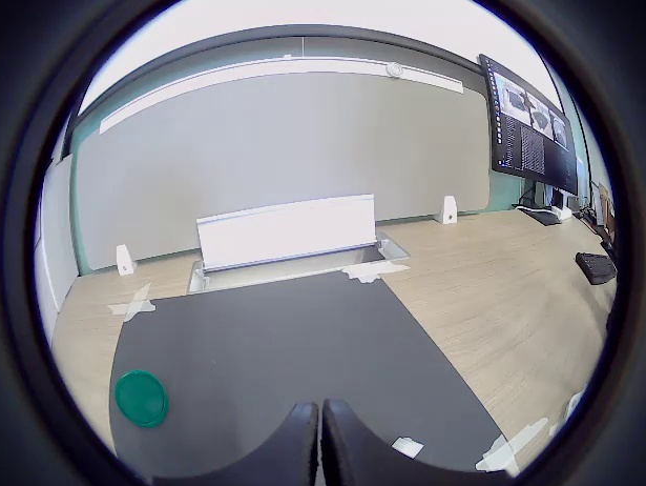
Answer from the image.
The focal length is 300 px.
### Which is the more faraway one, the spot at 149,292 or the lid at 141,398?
spot at 149,292

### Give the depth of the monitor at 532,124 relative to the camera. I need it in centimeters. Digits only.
51.6

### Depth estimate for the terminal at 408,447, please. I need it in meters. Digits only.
0.156

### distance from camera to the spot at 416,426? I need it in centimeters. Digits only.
18.5

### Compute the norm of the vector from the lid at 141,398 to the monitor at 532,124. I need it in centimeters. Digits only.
99.7

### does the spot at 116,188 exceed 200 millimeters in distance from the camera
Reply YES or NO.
YES

